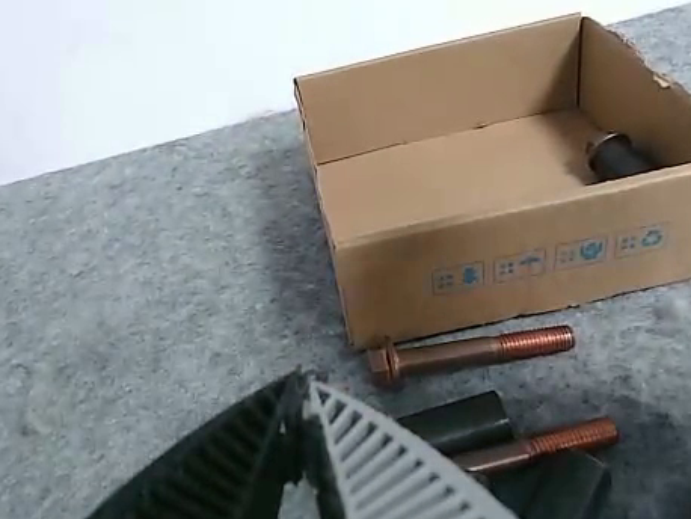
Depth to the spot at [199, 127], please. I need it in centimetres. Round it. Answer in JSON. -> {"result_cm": 43}
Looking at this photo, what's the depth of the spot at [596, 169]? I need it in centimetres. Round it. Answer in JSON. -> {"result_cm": 31}
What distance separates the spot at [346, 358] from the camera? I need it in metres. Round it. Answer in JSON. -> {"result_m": 0.26}
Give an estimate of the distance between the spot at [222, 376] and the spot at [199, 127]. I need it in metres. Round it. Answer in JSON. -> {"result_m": 0.22}
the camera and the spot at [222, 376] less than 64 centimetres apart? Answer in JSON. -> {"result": true}
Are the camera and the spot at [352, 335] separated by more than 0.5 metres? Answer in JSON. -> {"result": false}
